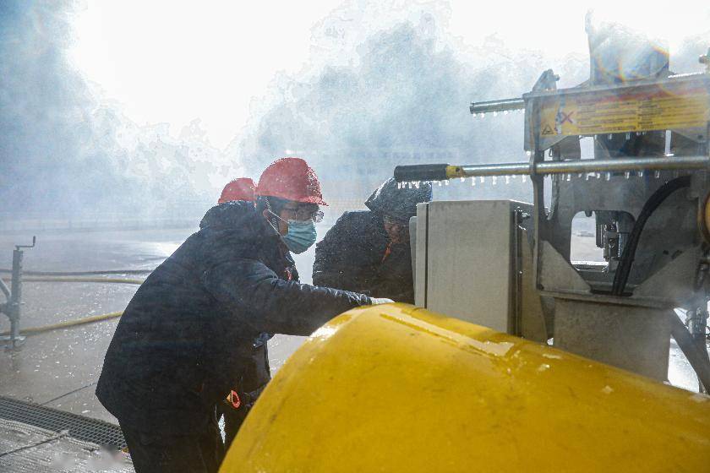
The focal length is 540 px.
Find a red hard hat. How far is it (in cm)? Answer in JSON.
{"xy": [291, 182], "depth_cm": 207.7}
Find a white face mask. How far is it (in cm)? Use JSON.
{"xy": [298, 234], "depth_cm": 216.0}
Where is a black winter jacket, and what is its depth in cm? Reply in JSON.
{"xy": [208, 321], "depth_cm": 179.5}
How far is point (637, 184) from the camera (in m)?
1.551
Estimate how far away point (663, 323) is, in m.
1.427
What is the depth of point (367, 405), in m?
1.002
